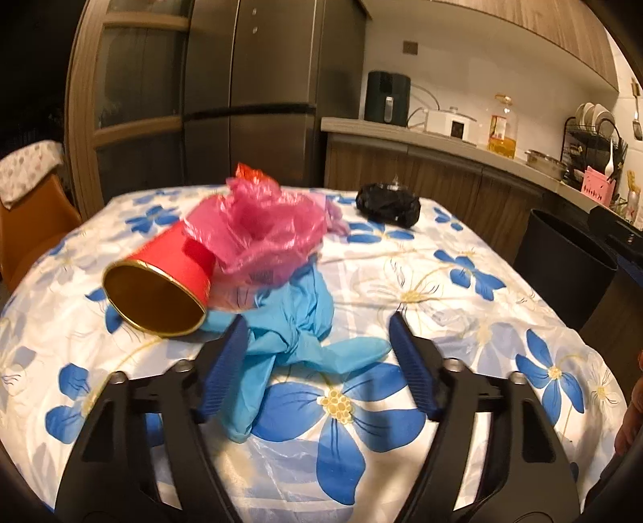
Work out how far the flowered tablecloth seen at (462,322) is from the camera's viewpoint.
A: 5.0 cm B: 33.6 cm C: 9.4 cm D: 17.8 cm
D
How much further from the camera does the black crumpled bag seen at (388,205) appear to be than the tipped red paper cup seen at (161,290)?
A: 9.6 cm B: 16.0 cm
B
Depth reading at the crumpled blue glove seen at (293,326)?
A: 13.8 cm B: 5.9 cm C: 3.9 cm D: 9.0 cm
A
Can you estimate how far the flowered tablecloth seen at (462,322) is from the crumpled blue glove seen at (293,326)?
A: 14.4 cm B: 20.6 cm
A
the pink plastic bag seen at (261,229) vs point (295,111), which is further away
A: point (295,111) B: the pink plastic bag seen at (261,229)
A
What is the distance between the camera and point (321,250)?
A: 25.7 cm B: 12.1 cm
A
